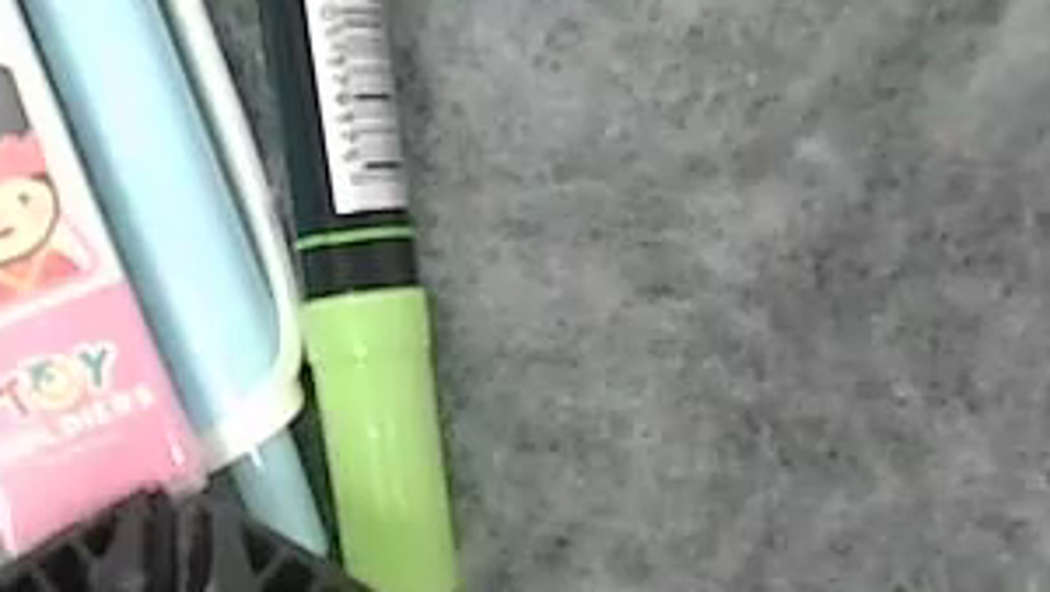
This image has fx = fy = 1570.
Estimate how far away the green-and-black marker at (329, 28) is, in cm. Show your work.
True span ≈ 1.0 cm
Opposite edges: (262, 38), (387, 21)
Span in the image = √((387 − 262)² + (38 − 21)²) = 126 px
Depth = focal length × true span / span in the image = 1570 × 1.0 / 126 = 12.5 cm
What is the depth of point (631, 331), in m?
0.140
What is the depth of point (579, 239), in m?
0.140
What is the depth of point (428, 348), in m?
0.131
